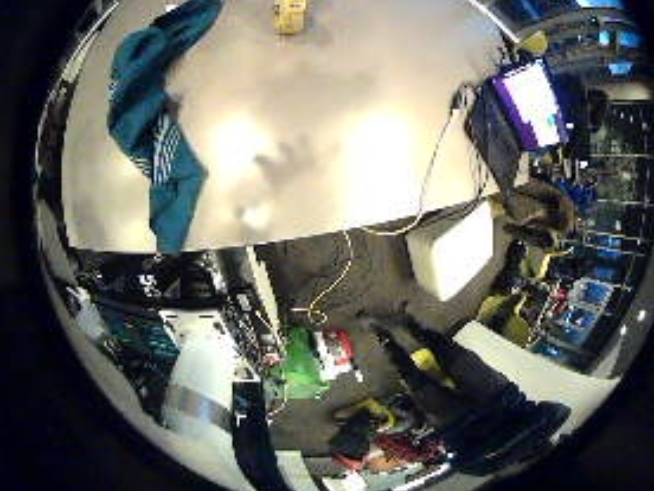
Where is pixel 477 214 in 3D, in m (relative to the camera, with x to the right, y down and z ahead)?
(0.930, -0.132, 0.866)

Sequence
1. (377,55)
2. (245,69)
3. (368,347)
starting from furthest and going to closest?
(368,347)
(377,55)
(245,69)

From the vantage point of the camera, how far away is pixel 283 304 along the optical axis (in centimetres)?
117.0

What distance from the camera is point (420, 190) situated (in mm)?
340

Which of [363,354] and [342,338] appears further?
[363,354]

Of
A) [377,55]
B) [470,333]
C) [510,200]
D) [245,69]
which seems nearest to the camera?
[245,69]

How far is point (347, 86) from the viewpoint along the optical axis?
0.774 ft

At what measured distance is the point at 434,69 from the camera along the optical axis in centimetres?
24.2

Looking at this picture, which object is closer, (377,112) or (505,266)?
(377,112)

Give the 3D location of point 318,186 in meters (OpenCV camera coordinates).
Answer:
(-0.016, -0.098, 0.291)

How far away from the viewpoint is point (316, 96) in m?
0.235

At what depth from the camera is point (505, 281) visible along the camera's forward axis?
1761mm

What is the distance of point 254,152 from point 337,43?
0.890ft

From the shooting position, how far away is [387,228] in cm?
116.7

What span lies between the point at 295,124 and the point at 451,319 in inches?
93.24

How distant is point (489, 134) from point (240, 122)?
0.649 m

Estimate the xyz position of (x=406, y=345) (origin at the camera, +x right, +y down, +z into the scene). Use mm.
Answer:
(743, 1063, 1660)

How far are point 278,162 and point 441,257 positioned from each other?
3.199 ft

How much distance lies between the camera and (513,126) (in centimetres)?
32.3

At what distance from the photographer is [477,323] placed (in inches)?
66.80

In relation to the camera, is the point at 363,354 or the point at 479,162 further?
the point at 363,354

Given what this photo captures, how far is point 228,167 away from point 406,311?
164.7 centimetres

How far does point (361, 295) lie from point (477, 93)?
1310 millimetres
